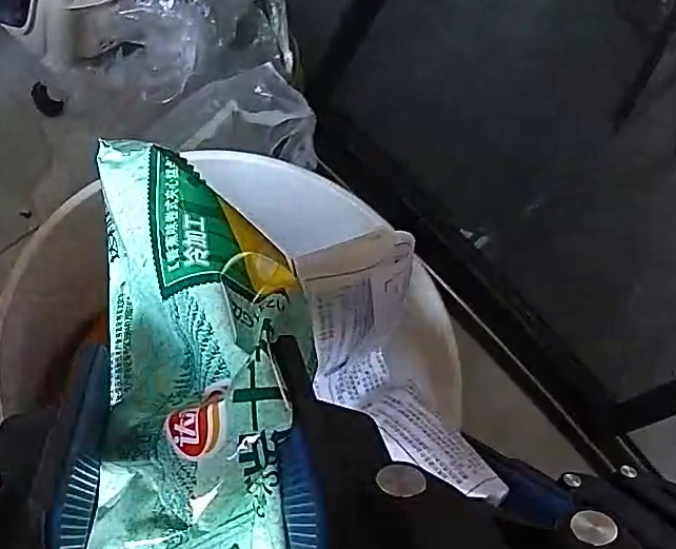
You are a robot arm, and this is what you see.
Measured from the camera, the closer of the spot at [660, 494] and the spot at [377, 534] is the spot at [377, 534].
The Euclidean distance from the spot at [377, 534] to the spot at [568, 445] measures 90.6 cm.
The Euclidean distance from the spot at [160, 266] to the spot at [111, 105] measures 61.9 cm.
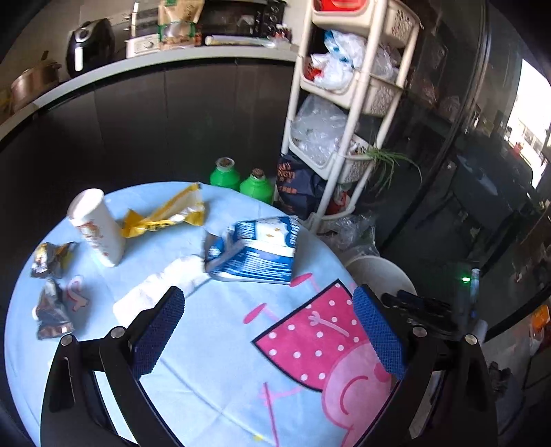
Measured from the camera, the closer of the spot at [415, 186] and the spot at [313, 351] is the spot at [313, 351].
The Euclidean distance from the spot at [377, 341] to the spot at [329, 118] measures 80.5 cm.
The Euclidean distance from the spot at [393, 357] to the spot at [313, 351] measures 14.5 cm.
